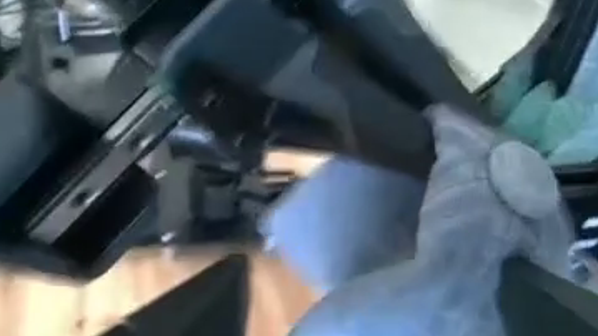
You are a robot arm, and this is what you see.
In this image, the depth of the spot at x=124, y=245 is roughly 6.7 inches.
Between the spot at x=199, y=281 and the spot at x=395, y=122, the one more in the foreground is the spot at x=199, y=281.
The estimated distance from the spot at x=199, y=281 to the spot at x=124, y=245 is 3.4 inches.
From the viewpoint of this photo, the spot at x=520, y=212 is 4.4 inches away.
